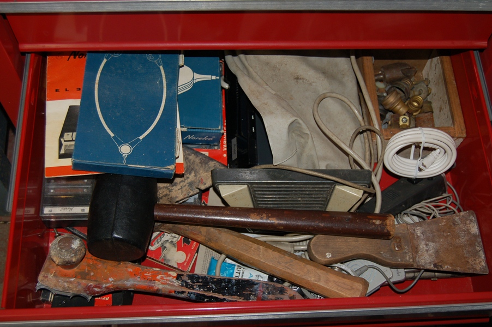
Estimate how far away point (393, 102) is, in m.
0.829
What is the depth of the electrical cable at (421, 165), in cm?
78.7
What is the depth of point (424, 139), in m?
0.773
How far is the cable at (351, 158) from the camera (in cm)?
78.3
